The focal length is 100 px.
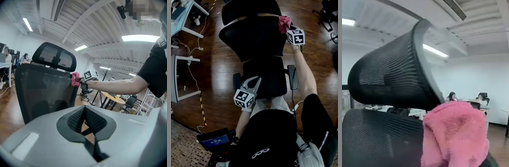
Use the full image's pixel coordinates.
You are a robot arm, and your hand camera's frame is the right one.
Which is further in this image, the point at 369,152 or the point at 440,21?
the point at 440,21

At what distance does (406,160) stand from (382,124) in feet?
0.33

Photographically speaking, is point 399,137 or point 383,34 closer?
point 399,137

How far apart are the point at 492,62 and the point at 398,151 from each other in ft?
12.56

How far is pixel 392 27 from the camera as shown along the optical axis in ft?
10.24

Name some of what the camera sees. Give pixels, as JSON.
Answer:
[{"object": "fluffy pink cloth", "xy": [454, 130]}]

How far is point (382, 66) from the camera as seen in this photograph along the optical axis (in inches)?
9.46

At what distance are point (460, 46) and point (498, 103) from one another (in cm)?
235.6

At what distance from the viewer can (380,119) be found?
0.22m

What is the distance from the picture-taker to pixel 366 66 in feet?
0.96

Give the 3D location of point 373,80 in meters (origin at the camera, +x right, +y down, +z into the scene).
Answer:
(-0.134, -0.012, 0.272)

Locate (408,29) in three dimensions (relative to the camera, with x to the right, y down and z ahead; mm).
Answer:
(-552, -1649, 3236)

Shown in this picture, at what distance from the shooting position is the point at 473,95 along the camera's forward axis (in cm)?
342.8

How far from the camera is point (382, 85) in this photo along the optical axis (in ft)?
0.80

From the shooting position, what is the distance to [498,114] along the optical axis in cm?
268.5

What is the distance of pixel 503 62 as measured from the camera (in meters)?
2.82

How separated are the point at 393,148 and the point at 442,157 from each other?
103 millimetres

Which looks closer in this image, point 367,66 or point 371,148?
point 371,148
